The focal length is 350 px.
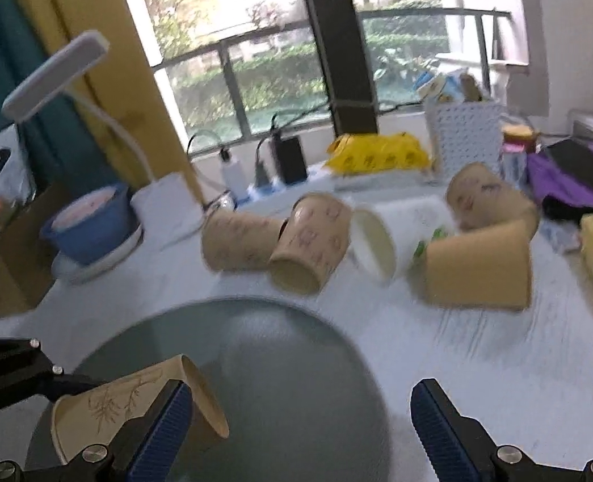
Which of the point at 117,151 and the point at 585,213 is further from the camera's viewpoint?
the point at 117,151

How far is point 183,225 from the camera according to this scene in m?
0.51

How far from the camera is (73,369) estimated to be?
0.30 m

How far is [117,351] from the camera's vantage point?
0.31 meters

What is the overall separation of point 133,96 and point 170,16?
1879mm

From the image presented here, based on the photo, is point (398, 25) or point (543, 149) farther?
point (398, 25)

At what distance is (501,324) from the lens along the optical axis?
9.05 inches

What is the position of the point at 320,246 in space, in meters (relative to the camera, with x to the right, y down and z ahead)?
(0.021, 0.005, 0.303)

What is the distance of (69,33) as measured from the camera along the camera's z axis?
36.4 centimetres

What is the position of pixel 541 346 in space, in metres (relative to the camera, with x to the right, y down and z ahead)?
(0.179, 0.070, 0.201)

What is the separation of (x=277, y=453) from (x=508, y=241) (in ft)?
0.70

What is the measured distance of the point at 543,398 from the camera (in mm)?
167

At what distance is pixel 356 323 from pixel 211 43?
2.11 m

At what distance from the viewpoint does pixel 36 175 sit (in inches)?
20.42

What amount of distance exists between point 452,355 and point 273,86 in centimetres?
205.7

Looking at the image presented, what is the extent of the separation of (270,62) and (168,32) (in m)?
0.70

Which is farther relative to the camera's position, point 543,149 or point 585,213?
point 543,149

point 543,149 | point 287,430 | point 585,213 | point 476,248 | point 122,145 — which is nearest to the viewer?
point 287,430

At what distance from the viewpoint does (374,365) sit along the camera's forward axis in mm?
234

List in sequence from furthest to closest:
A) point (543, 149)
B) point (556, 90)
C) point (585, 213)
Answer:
point (556, 90)
point (543, 149)
point (585, 213)

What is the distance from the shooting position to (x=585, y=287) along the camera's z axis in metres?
0.23

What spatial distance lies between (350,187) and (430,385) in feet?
1.32

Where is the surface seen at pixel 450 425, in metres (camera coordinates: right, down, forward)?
(0.042, 0.049, 0.078)
